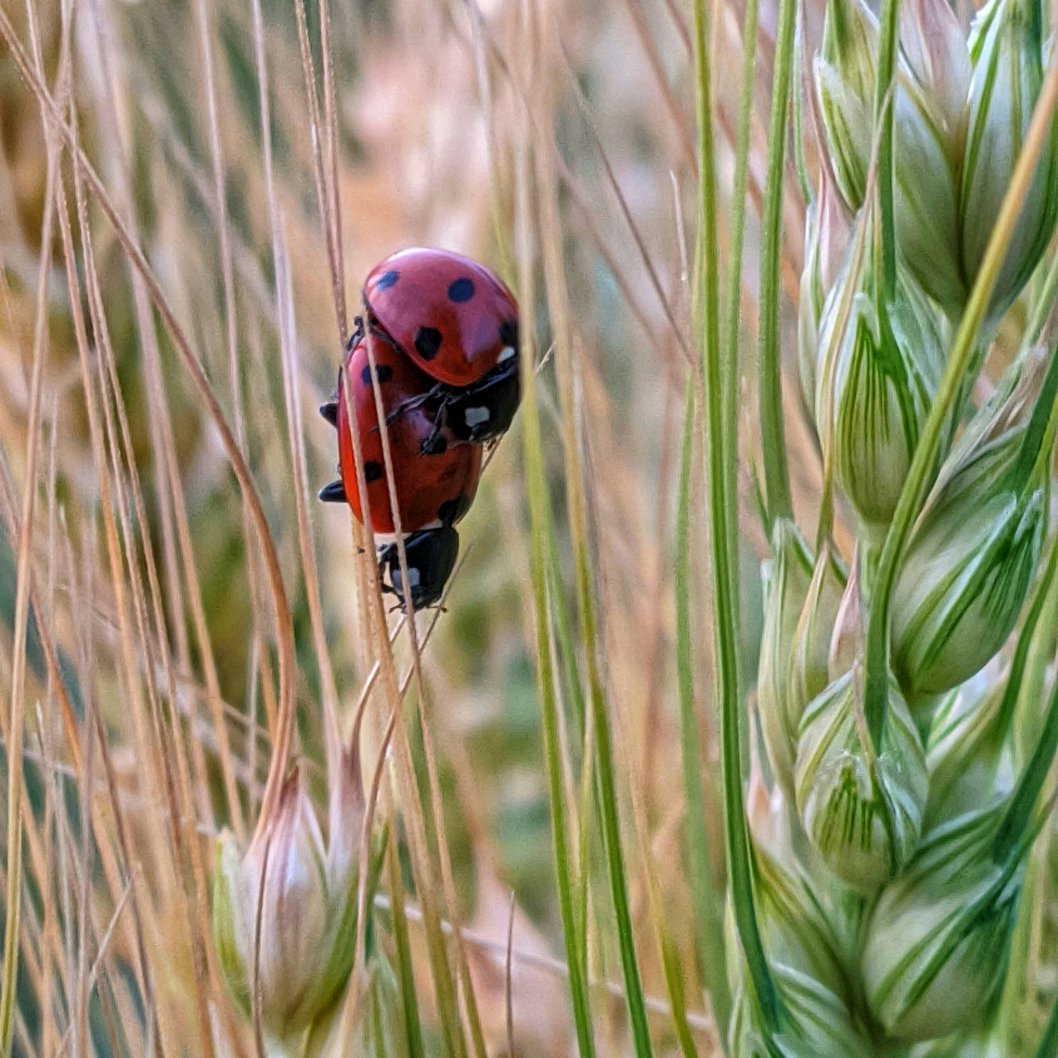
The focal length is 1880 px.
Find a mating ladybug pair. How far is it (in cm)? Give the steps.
Position in the image: (424, 404)
Edge pixels: (402, 608), (443, 252)
Span in pixels = sqrt((443 - 402)^2 + (608 - 252)^2) = 358 px
Physical span ≈ 1.3 cm
Distance from the camera = focal length * physical span / span in pixels = 1880 * 1.3 / 358 = 6.8 cm
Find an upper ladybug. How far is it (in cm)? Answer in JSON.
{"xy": [443, 313], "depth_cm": 6.6}
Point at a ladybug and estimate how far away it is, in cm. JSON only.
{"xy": [410, 444], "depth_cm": 6.4}
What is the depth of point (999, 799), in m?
0.048
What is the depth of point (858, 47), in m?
0.047
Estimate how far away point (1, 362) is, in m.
0.076
